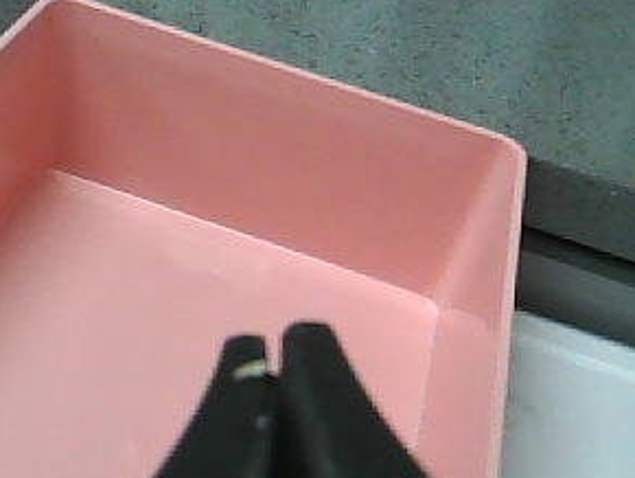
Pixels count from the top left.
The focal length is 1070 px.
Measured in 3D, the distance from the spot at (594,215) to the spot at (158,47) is 221 mm.
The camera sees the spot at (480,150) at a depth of 493 mm.
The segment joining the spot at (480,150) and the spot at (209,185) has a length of 137 mm.
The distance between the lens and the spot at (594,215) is 515 mm.
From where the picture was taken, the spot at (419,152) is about 500 mm away.
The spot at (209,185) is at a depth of 537 mm.
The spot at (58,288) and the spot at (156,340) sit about 53 mm from each other.
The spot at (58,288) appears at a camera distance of 488 mm.
